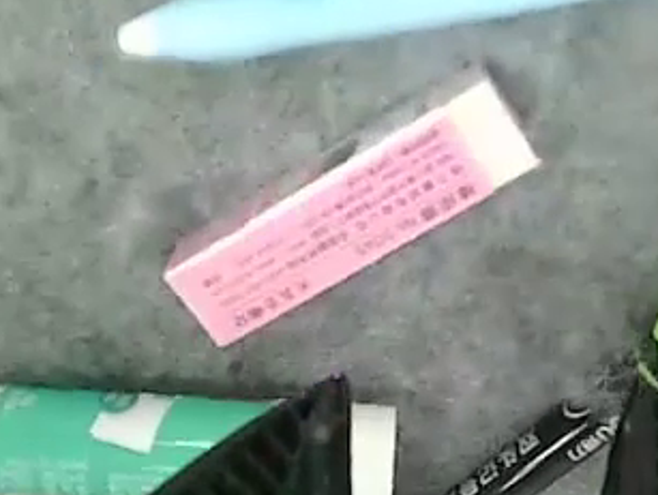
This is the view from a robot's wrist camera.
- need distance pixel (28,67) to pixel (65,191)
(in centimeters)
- I get 2.1 cm.
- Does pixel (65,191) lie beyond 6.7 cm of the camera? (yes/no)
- Yes
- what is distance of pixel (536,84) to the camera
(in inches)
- The camera is 5.9 in from pixel (536,84).
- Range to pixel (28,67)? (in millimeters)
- Looks like 159 mm.
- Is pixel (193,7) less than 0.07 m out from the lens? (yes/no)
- No
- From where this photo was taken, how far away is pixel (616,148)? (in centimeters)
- I'd estimate 15.3 cm.
